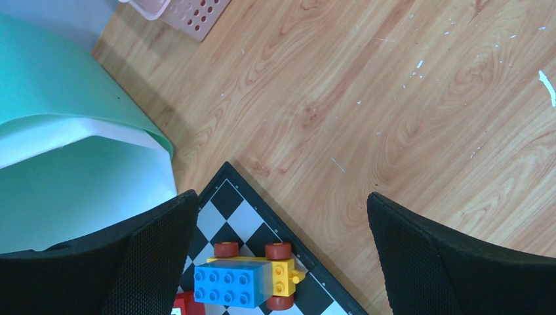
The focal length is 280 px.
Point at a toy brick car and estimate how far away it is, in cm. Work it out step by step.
Pixel: (240, 281)
Opposite edges: (194, 275), (304, 276)
Size in pixels = √((304 − 194)² + (276 − 275)²) = 110 px
Physical size ≈ 10.4 cm
Distance = focal length × physical size ÷ size in pixels = 280 × 10.4 ÷ 110 = 26.5 cm
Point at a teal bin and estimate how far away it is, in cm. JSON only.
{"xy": [86, 150], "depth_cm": 45.3}
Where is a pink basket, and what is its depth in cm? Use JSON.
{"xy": [191, 16], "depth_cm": 36.6}
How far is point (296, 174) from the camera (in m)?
0.33
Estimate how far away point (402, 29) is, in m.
0.30
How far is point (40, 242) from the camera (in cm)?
36.3
